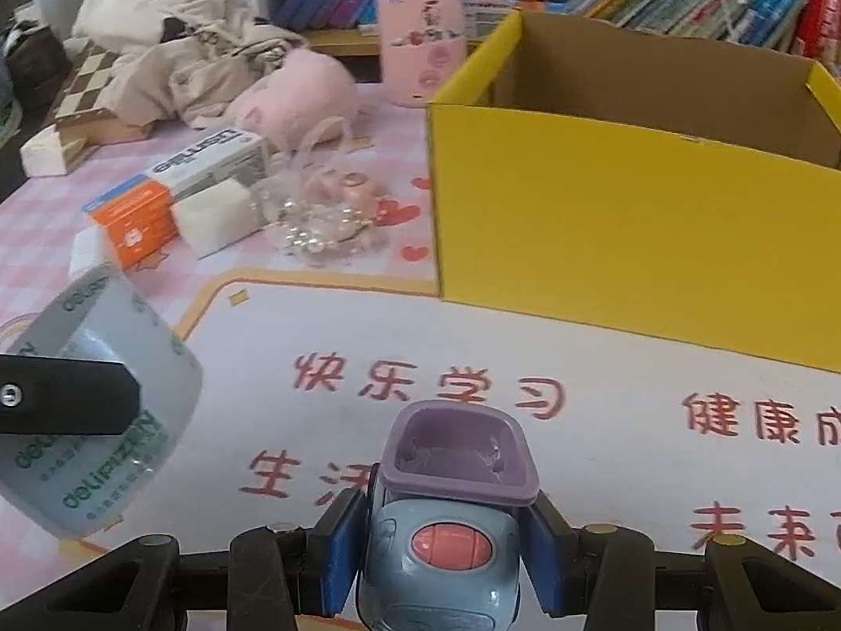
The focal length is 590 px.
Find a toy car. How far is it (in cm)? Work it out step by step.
Position in the image: (439, 541)
Endpoints: (370, 514), (517, 540)
Size in pixels = sqrt((517 - 370)**2 + (540 - 514)**2) = 149 px
Real size ~ 3.1 cm
Depth = focal length * real size / size in pixels = 590 * 3.1 / 149 = 12.3 cm
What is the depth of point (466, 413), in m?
0.139
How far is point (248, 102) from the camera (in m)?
0.440
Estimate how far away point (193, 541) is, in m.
0.232
